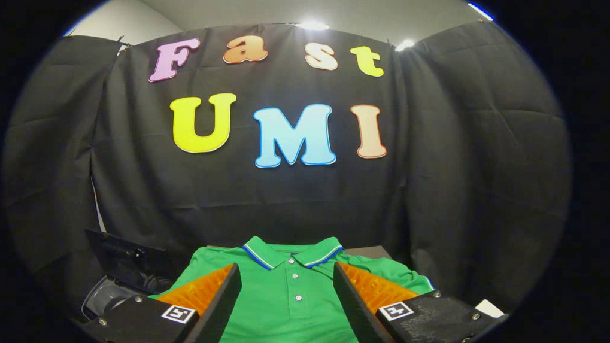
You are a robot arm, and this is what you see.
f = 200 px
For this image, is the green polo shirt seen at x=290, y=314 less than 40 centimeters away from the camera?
Yep
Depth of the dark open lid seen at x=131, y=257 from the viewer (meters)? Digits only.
0.288
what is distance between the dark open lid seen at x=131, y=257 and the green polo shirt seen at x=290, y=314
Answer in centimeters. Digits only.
42.4
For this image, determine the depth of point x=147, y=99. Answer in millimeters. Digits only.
671
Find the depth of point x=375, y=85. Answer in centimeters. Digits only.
85.8
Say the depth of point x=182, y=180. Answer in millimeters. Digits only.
761
